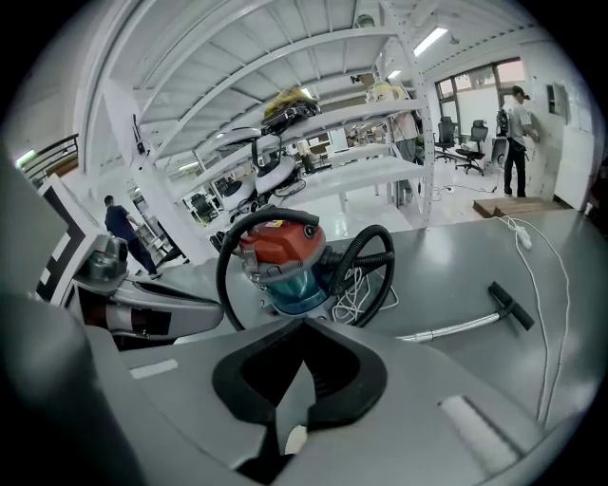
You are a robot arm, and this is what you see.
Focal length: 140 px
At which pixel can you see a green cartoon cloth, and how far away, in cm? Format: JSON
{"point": null, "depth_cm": null}
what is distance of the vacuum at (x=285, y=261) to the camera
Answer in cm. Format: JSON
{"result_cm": 39.9}
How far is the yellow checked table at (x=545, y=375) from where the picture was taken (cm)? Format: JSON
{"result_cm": null}
